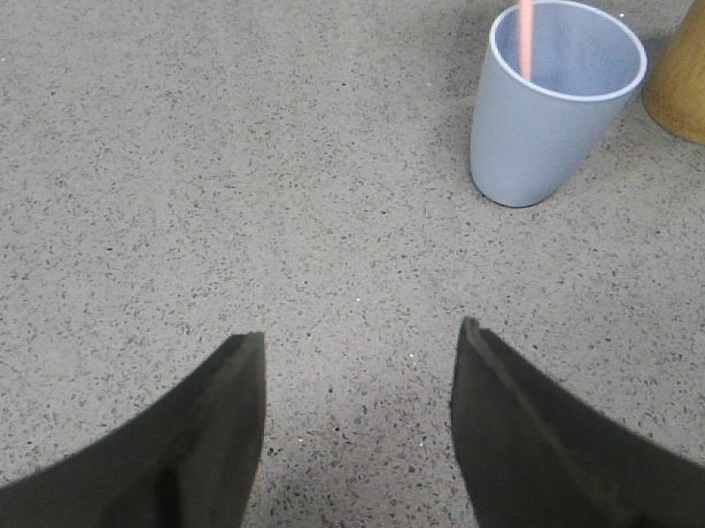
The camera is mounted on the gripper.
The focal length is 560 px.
- Give the depth of the spot at pixel x=588, y=132 relative to the camera.
- About 0.281m
- Give the depth of the spot at pixel x=700, y=208 relative to the camera.
- About 0.364m
- Give the depth of the spot at pixel x=31, y=224 relative to the camera.
- About 0.339m
